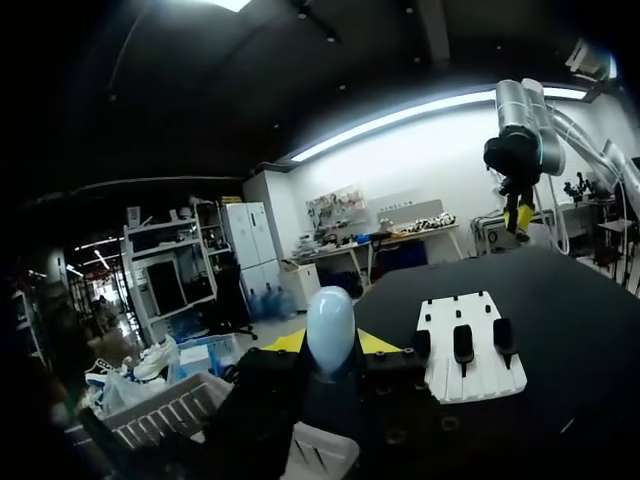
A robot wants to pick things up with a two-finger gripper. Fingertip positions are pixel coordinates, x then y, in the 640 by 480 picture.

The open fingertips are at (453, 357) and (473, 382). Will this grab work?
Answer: No

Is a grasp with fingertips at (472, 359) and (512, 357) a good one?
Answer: No

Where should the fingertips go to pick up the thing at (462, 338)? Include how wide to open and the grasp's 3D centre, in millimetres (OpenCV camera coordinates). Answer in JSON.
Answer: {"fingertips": [[445, 357], [480, 352]], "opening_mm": 49, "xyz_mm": [168, 136, 215]}

